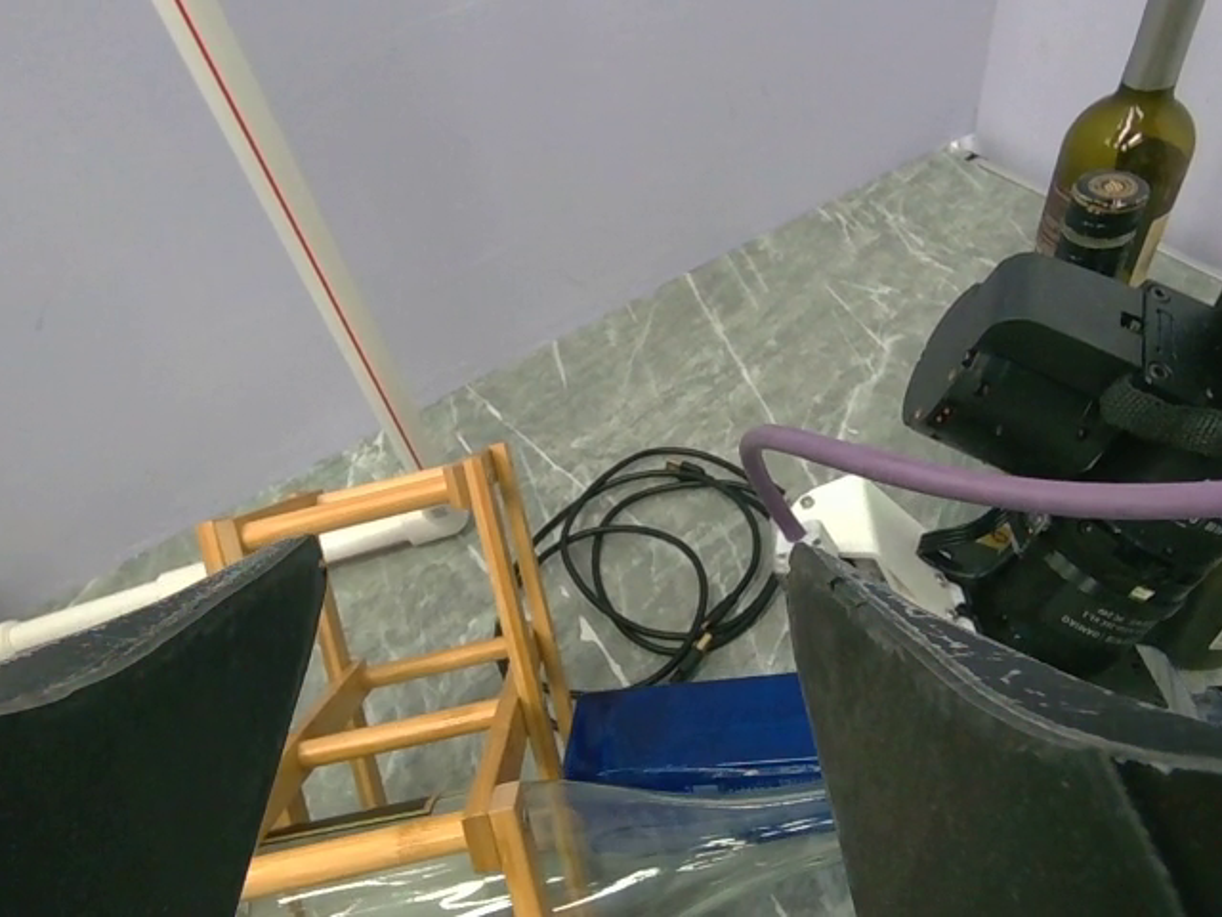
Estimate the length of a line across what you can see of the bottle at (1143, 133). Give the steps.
Actual size ≈ 6.9 cm
Endpoints: (1080, 113), (1193, 150)
Size in pixels = √((1193 − 1080)² + (150 − 113)²) = 119 px
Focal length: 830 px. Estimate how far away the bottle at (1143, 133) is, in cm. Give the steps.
Distance from the camera = focal length × actual size / size in pixels = 830 × 6.9 / 119 = 48.1 cm
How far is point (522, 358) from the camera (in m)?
0.766
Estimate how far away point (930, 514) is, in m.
0.576
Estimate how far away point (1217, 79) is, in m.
0.657
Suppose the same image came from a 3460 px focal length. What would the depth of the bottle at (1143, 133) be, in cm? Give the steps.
Distance from the camera = focal length × actual size / size in pixels = 3460 × 6.9 / 119 = 200.6 cm
